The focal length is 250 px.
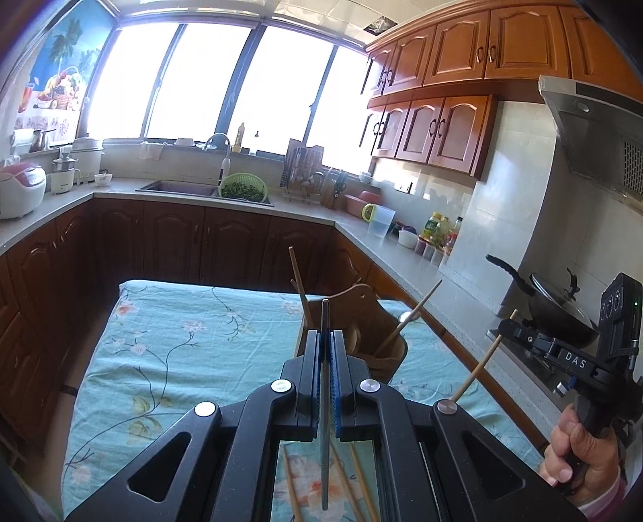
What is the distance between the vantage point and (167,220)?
3.469 feet

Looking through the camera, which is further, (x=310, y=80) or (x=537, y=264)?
(x=310, y=80)

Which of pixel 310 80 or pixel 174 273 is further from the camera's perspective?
pixel 310 80

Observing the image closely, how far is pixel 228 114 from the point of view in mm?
1465

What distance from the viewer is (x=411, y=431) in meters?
0.054

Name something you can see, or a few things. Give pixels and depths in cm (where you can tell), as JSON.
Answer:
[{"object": "thin grey metal chopstick", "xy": [324, 402]}, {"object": "brown wooden utensil holder", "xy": [362, 321], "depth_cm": 35.5}]

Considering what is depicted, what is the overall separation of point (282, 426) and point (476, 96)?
4.301 feet

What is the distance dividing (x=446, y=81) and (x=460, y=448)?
4.304 ft

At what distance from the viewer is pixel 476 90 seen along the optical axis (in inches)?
27.65

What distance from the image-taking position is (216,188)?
141.6 centimetres

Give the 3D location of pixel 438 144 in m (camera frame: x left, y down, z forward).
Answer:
(-0.560, -0.643, 1.011)

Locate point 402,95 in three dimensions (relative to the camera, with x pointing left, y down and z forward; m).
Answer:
(-0.465, -1.080, 1.147)

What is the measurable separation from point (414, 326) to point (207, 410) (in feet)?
2.158

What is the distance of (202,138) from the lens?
1.501m

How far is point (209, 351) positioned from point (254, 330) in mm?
109

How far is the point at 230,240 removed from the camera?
1235 mm

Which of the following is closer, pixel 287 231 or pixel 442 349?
pixel 442 349

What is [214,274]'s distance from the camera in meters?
1.287
